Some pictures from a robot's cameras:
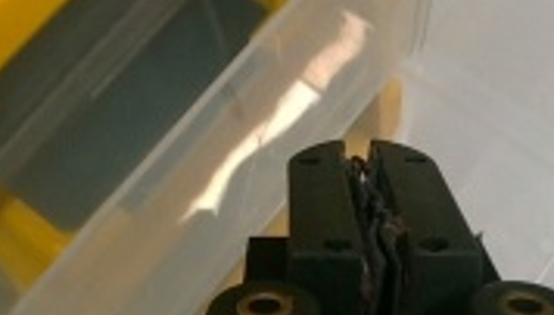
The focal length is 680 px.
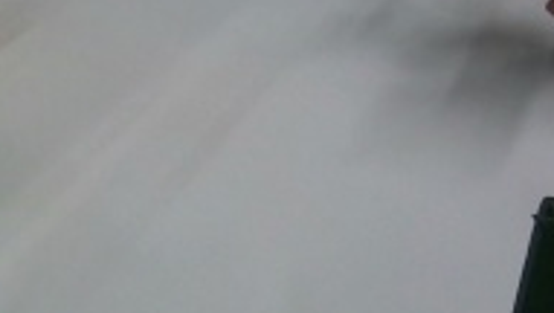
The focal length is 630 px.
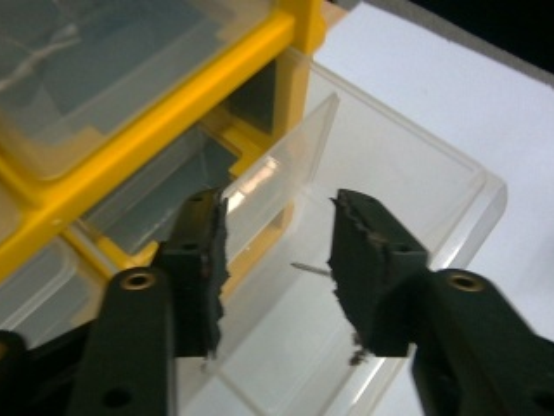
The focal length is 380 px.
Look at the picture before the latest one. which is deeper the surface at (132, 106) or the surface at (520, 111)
surface at (520, 111)
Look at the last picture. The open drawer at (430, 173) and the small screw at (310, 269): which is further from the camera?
small screw
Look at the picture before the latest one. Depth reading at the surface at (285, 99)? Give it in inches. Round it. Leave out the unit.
14
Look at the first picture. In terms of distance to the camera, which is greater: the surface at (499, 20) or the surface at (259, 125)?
surface at (499, 20)
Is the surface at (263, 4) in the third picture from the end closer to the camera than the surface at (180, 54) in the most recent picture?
nope
